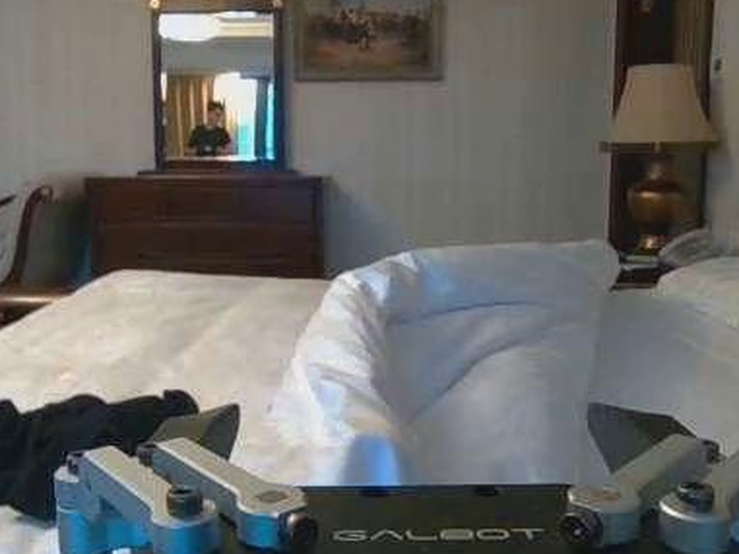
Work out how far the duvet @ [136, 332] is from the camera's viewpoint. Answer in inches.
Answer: The depth is 60.3 in.
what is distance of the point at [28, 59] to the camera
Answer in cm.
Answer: I'd say 405.4 cm.
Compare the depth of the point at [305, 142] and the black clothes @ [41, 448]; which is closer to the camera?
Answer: The black clothes @ [41, 448] is nearer the lens.
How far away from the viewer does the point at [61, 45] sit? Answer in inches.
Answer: The depth is 159.1 in.
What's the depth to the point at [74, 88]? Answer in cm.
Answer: Approximately 407.8 cm.
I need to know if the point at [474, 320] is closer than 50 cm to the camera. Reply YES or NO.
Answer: NO.
